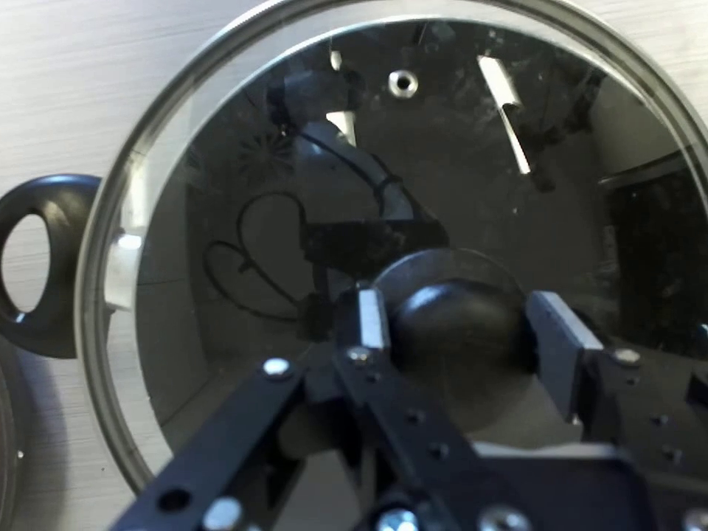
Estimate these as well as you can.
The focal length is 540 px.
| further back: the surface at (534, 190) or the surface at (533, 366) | the surface at (534, 190) |
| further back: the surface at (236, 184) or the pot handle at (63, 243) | the pot handle at (63, 243) |
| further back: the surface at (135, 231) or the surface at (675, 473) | the surface at (135, 231) |
